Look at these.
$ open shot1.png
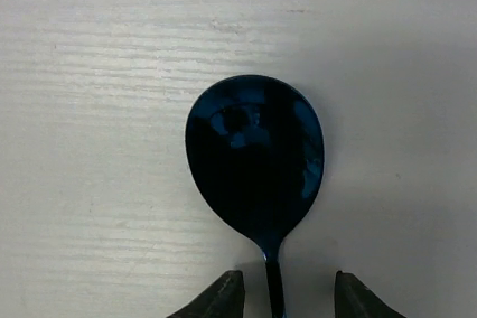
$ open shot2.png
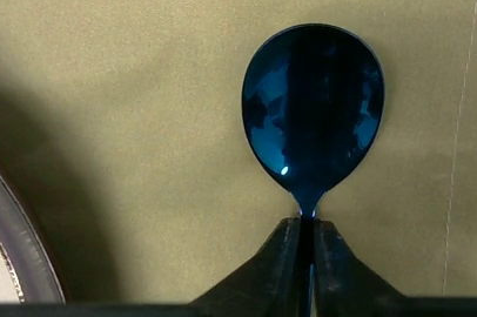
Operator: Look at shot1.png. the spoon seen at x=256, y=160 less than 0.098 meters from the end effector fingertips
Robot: Yes.
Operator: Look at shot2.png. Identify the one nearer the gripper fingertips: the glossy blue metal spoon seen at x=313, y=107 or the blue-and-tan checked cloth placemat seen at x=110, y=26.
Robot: glossy blue metal spoon
